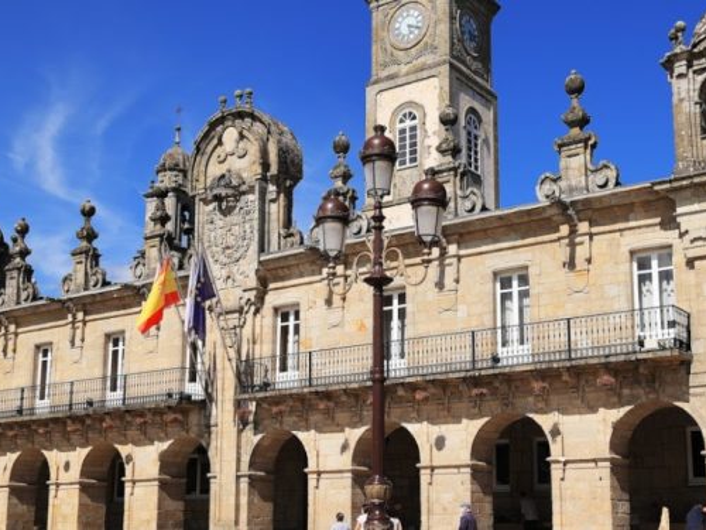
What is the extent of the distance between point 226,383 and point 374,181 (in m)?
12.6

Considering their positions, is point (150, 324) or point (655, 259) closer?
point (655, 259)

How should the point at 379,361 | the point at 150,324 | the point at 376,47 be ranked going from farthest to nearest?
the point at 376,47
the point at 150,324
the point at 379,361

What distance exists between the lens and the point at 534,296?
21.9 m

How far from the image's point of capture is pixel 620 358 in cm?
1951

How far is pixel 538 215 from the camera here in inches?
862

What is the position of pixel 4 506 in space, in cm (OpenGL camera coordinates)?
(-882, -613, -2986)

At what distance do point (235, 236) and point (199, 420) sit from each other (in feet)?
13.8

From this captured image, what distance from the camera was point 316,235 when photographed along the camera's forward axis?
25.4 m

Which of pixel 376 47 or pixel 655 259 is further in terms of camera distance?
pixel 376 47

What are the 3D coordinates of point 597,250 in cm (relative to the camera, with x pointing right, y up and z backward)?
(449, 26, -2121)

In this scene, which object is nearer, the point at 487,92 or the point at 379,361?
the point at 379,361

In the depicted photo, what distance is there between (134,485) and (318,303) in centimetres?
641

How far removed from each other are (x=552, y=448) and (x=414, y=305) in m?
4.35

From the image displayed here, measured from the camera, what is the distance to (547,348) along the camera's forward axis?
21.3m

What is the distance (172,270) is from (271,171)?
317 centimetres

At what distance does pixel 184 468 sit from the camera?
89.0 ft

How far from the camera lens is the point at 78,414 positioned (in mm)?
27950

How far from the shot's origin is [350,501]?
912 inches

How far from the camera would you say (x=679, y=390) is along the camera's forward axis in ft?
63.9

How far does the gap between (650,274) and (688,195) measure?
1.68 m

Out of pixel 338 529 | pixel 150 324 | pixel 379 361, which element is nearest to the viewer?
pixel 379 361

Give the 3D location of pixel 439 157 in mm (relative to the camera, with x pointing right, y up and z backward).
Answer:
(2073, 2561, -27725)
